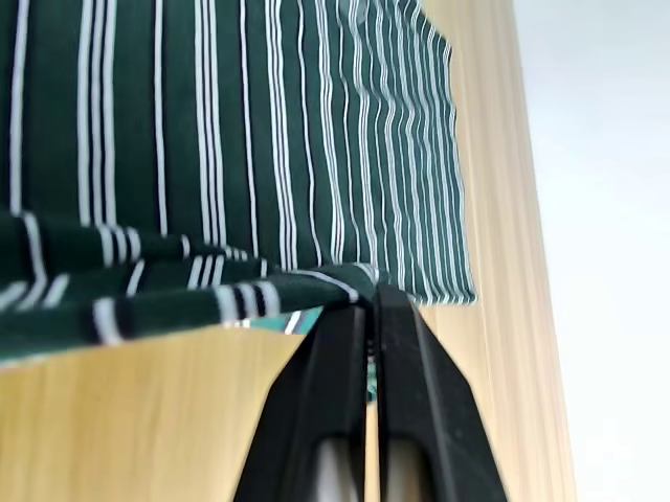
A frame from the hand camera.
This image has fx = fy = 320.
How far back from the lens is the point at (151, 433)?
4.6 inches

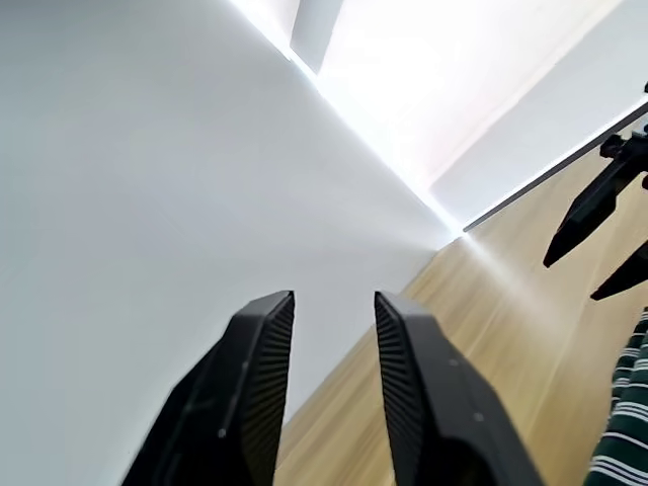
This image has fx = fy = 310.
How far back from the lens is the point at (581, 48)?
22.4 inches

